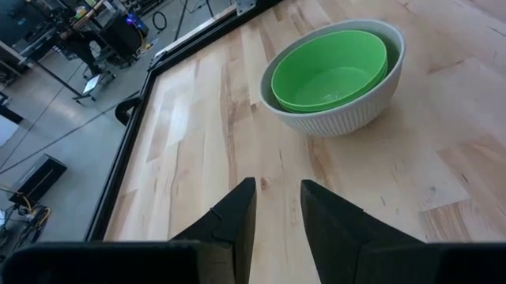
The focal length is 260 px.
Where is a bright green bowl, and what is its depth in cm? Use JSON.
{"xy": [331, 69], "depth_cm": 32.1}
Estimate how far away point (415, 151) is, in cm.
24.7
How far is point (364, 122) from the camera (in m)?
0.239
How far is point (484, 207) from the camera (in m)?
0.193
